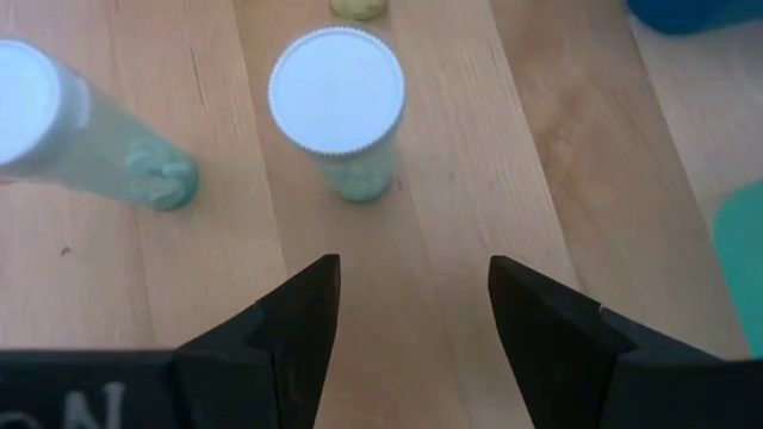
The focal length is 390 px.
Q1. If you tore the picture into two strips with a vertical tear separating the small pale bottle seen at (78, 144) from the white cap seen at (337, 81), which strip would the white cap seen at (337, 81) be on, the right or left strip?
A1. right

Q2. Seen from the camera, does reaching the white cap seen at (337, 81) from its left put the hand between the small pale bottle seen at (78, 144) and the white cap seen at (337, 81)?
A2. yes

